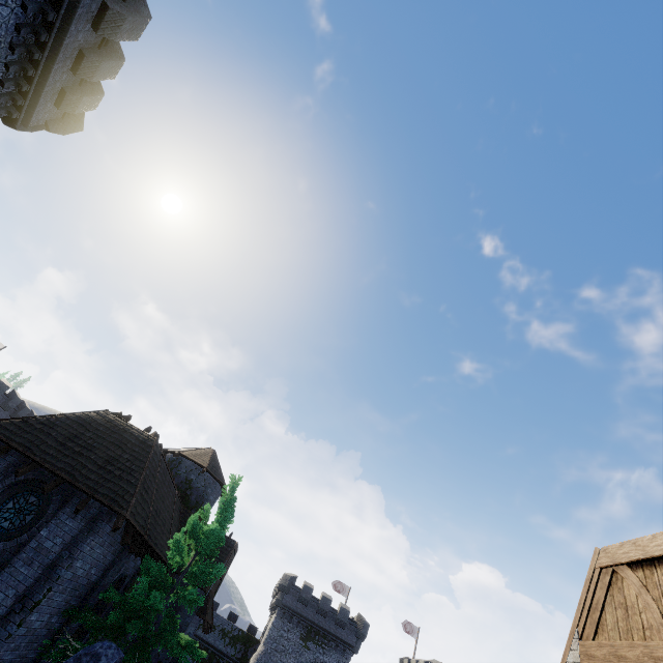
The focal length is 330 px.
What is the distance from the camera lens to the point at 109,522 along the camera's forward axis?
39.0ft

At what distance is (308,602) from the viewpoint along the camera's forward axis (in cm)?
4025

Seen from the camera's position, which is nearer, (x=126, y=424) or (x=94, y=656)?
(x=94, y=656)

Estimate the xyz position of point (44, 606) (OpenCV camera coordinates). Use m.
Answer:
(-9.01, 8.62, 10.39)

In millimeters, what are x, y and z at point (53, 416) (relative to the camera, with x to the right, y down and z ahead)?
(-12035, 3698, 14344)

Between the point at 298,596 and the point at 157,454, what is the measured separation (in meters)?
36.6

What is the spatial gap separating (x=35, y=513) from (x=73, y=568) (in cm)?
259

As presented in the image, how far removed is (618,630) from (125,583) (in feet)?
62.7

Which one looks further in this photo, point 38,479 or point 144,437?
point 144,437

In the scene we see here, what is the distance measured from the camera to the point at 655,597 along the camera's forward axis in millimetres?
5816

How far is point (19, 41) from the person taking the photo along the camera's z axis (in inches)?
473

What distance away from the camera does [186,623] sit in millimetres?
18969

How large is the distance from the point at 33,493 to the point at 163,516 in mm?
6763

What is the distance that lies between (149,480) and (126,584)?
6006mm

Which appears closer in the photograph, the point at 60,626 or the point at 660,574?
the point at 660,574

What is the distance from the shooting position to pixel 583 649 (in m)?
6.48

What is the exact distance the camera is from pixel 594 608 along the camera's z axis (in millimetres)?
6707

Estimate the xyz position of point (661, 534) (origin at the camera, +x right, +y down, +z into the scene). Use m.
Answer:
(6.06, 3.72, 6.09)

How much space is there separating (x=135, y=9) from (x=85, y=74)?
367 centimetres

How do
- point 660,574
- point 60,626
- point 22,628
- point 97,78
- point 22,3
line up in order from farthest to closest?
point 97,78 > point 60,626 > point 22,3 > point 22,628 > point 660,574

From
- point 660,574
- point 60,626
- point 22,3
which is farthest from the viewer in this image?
point 60,626

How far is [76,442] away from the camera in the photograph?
535 inches

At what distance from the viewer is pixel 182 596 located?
1259cm
